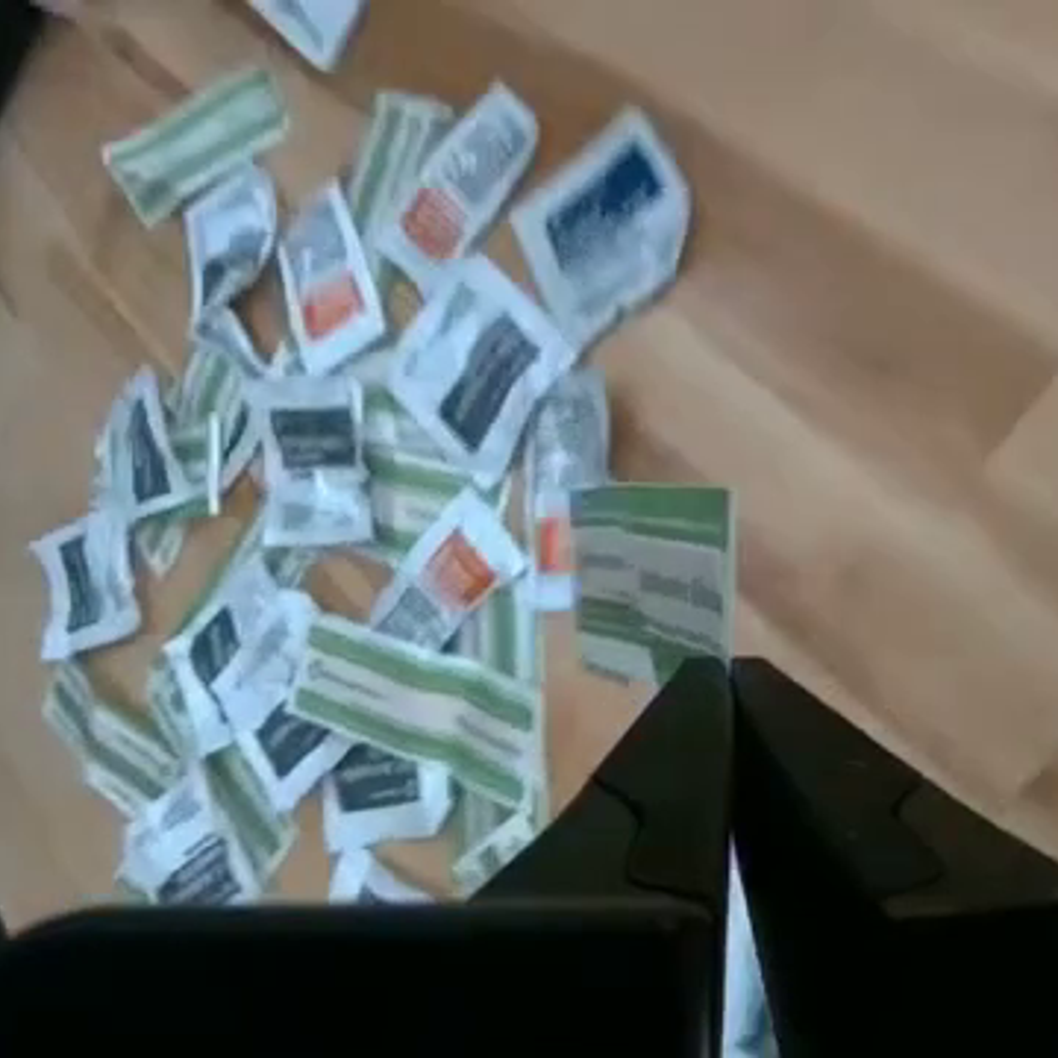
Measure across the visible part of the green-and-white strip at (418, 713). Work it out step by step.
Actual span ~ 3.3 cm
Opposite edges: (401, 754), (443, 657)
Span in pixels = sqrt((443 - 401)**2 + (754 - 657)**2) = 106 px
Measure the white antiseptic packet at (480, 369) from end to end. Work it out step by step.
Actual span ~ 4.9 cm
Opposite edges: (430, 434), (531, 304)
Span in pixels = sqrt((531 - 430)**2 + (434 - 304)**2) = 165 px
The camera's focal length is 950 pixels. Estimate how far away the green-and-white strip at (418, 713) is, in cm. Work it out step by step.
Distance = focal length * actual span / span in pixels = 950 * 3.3 / 106 = 29.6 cm
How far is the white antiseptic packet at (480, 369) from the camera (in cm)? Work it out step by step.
Distance = focal length * actual span / span in pixels = 950 * 4.9 / 165 = 28.2 cm
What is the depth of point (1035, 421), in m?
0.20
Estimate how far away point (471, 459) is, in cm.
27.7
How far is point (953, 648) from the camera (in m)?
0.21
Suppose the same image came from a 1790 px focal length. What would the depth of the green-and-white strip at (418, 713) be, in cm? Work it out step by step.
Distance = focal length * actual span / span in pixels = 1790 * 3.3 / 106 = 55.7 cm
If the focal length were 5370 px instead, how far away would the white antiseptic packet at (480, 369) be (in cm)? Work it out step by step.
Distance = focal length * actual span / span in pixels = 5370 * 4.9 / 165 = 159.5 cm
